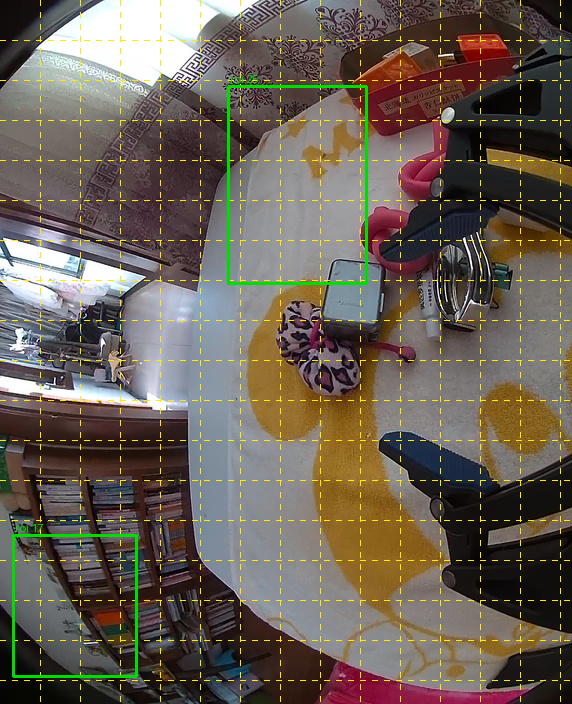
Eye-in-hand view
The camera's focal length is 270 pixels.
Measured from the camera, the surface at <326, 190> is 26.0 cm away.
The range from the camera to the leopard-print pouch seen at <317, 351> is 20.1 cm.
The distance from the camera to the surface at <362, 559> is 17.6 cm.
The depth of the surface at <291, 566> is 22.1 cm.
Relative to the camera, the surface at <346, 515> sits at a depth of 19.6 cm.
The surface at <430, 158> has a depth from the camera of 16.7 cm.
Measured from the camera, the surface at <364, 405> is 20.4 cm away.
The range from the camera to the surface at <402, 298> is 19.6 cm.
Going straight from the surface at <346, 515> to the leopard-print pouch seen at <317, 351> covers 14.1 cm.
